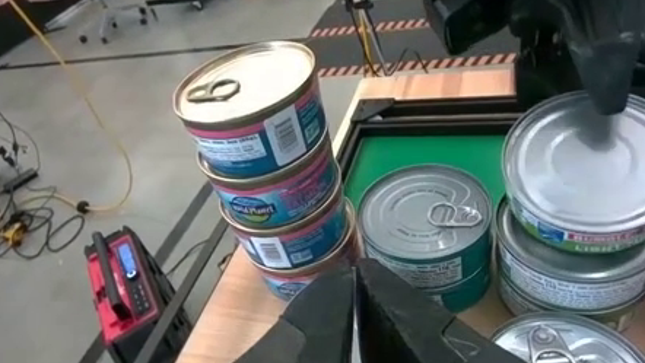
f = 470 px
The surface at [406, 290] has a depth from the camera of 9 cm.
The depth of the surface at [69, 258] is 206 cm.
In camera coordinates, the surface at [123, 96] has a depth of 317 cm.
